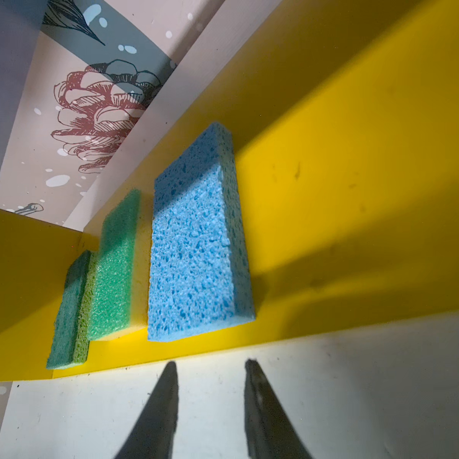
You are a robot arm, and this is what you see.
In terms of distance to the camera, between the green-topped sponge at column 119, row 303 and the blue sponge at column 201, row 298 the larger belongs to the green-topped sponge.
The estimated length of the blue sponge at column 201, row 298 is 115 millimetres.
